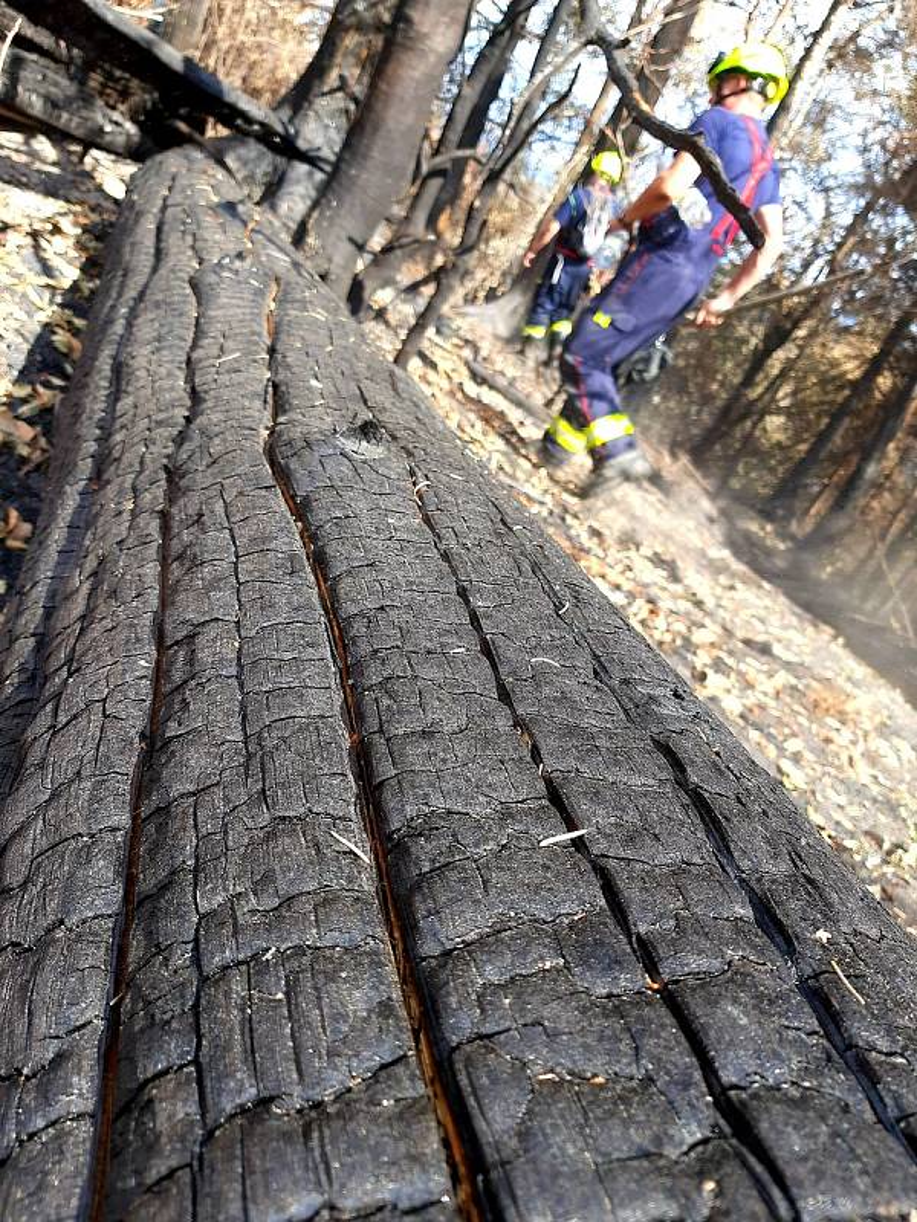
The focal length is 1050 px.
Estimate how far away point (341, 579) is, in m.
1.696
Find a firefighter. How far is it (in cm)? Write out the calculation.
Location: (673, 263)
Edges: (584, 492), (777, 49)
Size in pixels = √((777 − 584)² + (492 − 49)²) = 483 px
Real size ≈ 174.3 cm
Depth = focal length × real size ÷ size in pixels = 1050 × 174.3 ÷ 483 = 378.9 cm
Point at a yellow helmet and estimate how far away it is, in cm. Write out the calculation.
Location: (754, 67)
Edges: (714, 60), (789, 78)
Size in pixels = √((789 − 714)² + (78 − 60)²) = 77 px
Real size ≈ 26.0 cm
Depth = focal length × real size ÷ size in pixels = 1050 × 26.0 ÷ 77 = 354.5 cm
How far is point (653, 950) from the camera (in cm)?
135.0
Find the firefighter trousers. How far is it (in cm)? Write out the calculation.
Location: (616, 341)
Edges: (561, 457), (679, 242)
Size in pixels = √((679 − 561)² + (457 − 242)²) = 245 px
Real size ≈ 92.5 cm
Depth = focal length × real size ÷ size in pixels = 1050 × 92.5 ÷ 245 = 396.4 cm
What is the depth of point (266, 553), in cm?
172.7
